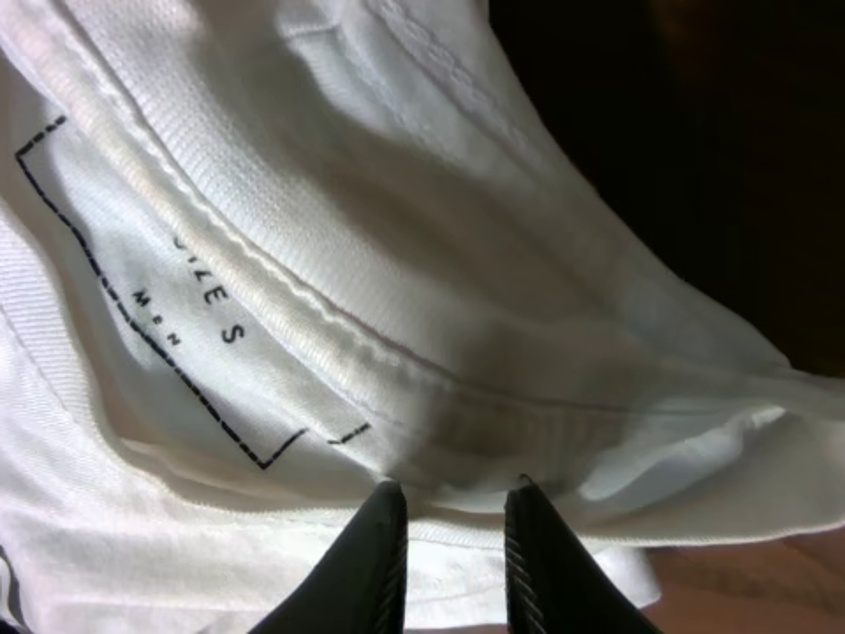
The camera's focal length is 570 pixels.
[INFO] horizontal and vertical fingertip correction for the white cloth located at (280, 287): left: 37 mm, up: 26 mm
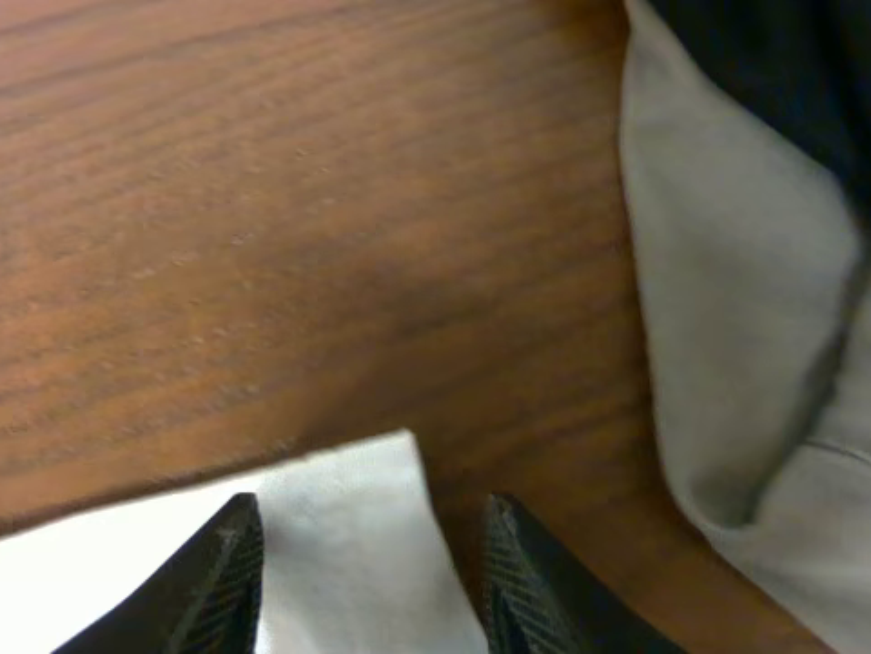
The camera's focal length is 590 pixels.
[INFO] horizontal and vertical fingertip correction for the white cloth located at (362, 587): left: 1 mm, down: 11 mm
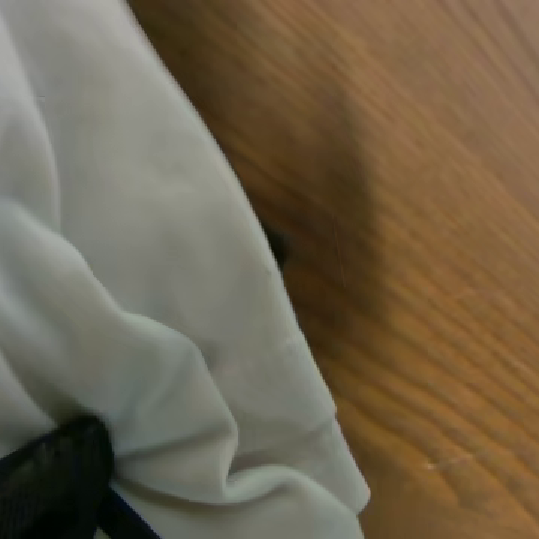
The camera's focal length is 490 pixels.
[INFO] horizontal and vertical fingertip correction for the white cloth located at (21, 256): left: 64 mm, up: 31 mm
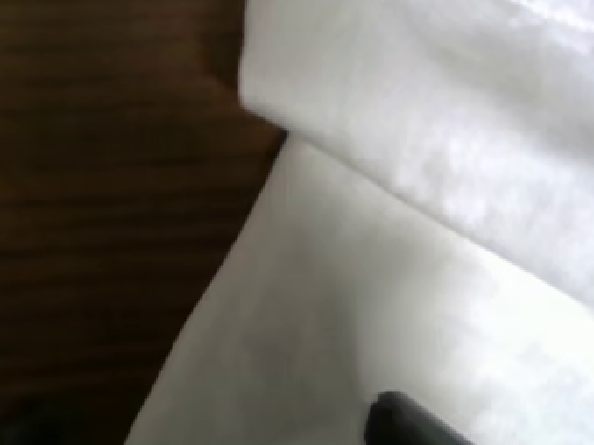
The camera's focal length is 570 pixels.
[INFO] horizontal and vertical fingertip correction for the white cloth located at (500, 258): right: 58 mm, up: 15 mm
